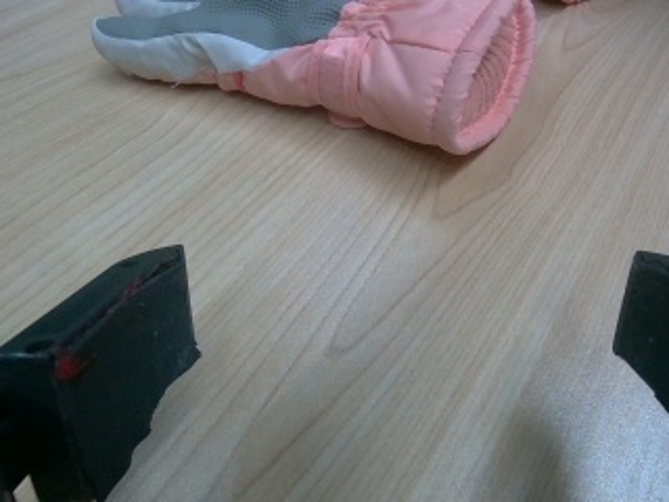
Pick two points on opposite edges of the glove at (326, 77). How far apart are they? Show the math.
Physical span ~ 17.3 cm
Opposite edges: (139, 77), (525, 77)
Span in pixels = 525 - 139 = 386 px
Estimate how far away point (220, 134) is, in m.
0.188
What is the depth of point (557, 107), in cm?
19.0
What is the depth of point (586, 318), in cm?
12.9
